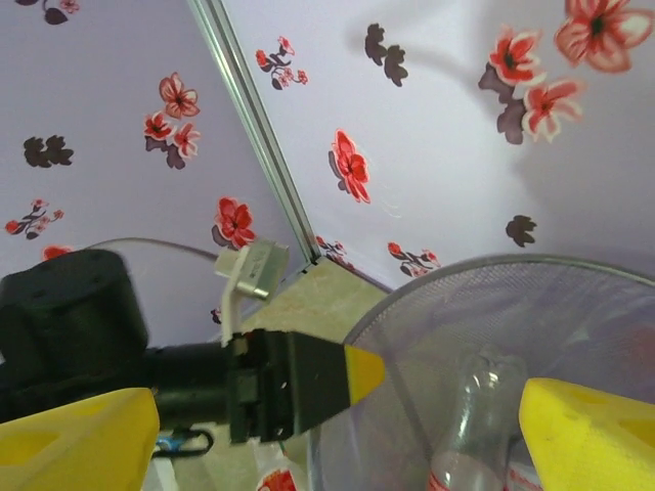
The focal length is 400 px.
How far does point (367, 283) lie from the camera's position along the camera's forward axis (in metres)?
0.734

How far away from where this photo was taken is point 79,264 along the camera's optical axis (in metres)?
0.227

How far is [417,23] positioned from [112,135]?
0.459 meters

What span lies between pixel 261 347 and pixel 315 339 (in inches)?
1.36

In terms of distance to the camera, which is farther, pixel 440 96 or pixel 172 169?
pixel 172 169

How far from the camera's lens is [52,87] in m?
0.522

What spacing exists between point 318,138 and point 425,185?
20.0 centimetres

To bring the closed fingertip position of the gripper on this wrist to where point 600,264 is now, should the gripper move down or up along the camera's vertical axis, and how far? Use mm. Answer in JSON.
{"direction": "up", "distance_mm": 23}

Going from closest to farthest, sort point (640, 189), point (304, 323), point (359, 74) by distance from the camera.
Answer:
point (640, 189) → point (359, 74) → point (304, 323)

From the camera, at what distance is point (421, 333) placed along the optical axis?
31.8 centimetres

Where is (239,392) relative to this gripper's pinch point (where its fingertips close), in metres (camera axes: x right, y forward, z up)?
(-0.053, 0.133, -0.047)

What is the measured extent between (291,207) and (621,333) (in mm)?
611

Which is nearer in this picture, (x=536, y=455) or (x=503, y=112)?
(x=536, y=455)

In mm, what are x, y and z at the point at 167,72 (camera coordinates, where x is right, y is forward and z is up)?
(-247, 599, 264)

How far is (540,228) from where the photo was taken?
15.51 inches

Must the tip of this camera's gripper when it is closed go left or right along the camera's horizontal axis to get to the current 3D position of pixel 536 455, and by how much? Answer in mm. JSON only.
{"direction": "right", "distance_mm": 44}

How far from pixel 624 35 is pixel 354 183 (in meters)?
0.383

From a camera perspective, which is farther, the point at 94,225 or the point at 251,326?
the point at 251,326

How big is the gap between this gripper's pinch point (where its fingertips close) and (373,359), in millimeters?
168

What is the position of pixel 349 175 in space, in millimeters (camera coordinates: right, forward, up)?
(29, 604, 107)

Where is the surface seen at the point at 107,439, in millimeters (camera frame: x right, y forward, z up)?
(-43, 75, -37)

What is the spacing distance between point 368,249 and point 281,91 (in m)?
0.291

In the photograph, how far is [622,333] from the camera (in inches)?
10.80

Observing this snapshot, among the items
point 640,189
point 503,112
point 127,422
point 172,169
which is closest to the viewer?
point 127,422

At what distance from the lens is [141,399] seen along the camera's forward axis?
0.088 metres

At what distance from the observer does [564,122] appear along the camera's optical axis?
1.038ft

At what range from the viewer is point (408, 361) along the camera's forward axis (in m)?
0.314
